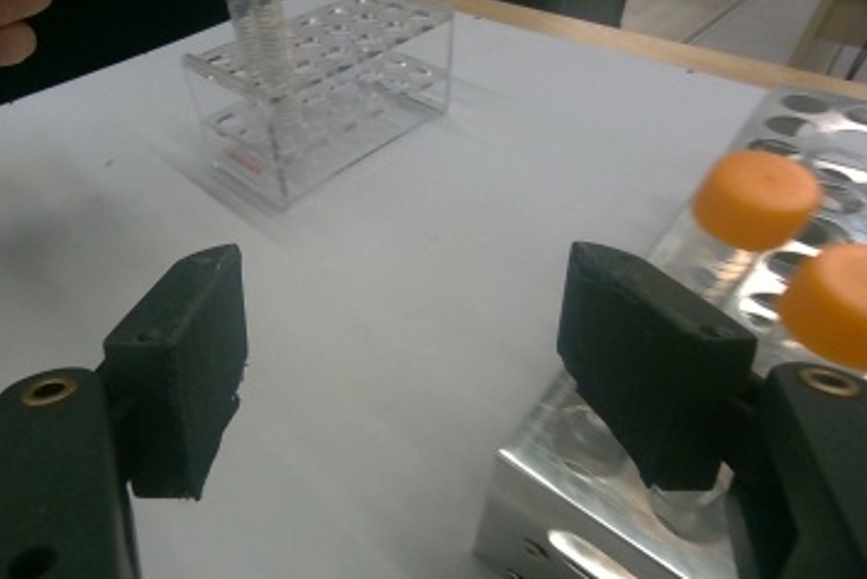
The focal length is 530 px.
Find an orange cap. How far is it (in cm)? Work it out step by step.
Pixel: (760, 194)
Endpoints: (731, 243), (782, 157)
Apparent span = sqrt((782 - 731)**2 + (243 - 157)**2) = 100 px
True span ~ 2.1 cm
Distance from the camera = focal length * true span / apparent span = 530 * 2.1 / 100 = 11.1 cm
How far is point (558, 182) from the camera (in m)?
0.324
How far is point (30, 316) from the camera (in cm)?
27.2
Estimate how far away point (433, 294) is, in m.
0.266
